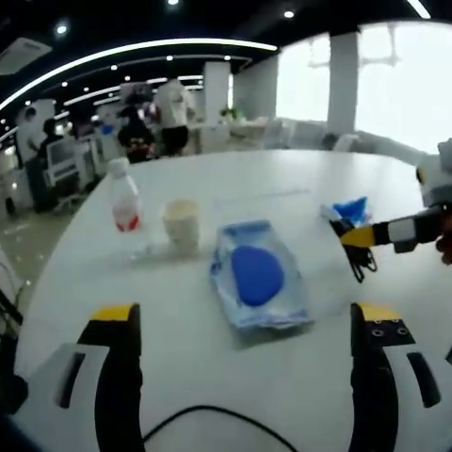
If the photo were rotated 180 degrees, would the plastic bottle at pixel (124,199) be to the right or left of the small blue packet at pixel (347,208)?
Right.
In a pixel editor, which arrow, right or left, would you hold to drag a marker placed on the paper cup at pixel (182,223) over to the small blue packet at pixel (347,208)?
Right.
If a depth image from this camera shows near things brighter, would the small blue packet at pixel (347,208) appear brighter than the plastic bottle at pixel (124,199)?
No.
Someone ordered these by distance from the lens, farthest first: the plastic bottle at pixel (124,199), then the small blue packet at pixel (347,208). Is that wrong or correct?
Wrong.
